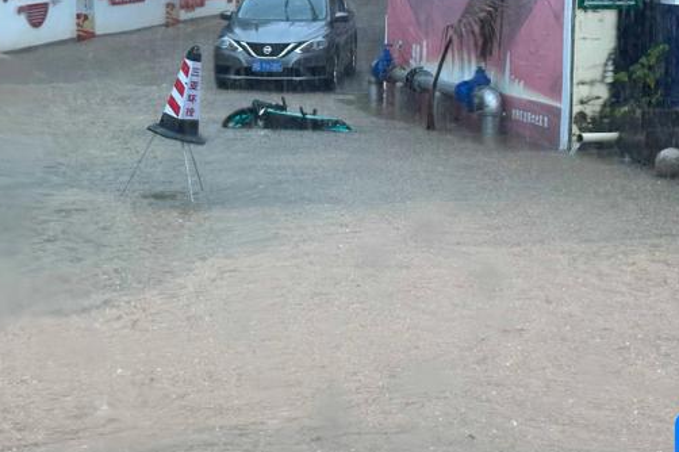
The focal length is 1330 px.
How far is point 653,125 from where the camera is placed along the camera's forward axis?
39.4 ft

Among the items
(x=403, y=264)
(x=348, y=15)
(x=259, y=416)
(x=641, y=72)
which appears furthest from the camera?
(x=348, y=15)

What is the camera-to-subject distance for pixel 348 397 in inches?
233

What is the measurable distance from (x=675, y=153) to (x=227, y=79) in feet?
27.6

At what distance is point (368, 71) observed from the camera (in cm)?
2234

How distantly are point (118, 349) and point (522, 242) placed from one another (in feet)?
10.7

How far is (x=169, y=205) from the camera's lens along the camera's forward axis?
33.6ft

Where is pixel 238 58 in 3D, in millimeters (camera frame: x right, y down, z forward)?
(-1377, -2284, 18165)

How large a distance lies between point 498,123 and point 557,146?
171cm

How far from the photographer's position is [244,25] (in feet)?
62.2

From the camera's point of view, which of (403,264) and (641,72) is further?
(641,72)

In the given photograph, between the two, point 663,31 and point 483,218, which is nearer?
point 483,218

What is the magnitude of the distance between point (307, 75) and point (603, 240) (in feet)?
32.6

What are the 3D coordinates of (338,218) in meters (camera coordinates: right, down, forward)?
(0.00, -0.05, 9.65)

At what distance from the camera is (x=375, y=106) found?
17.5 meters

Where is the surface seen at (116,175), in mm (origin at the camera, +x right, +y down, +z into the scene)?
(-1927, -440, 11576)

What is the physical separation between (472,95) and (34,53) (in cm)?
1076

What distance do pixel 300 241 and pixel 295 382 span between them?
9.27 ft

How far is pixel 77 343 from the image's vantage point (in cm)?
678

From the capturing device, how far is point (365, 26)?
3150 cm

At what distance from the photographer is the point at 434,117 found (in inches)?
631

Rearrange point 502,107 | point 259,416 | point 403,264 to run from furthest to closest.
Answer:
point 502,107 → point 403,264 → point 259,416
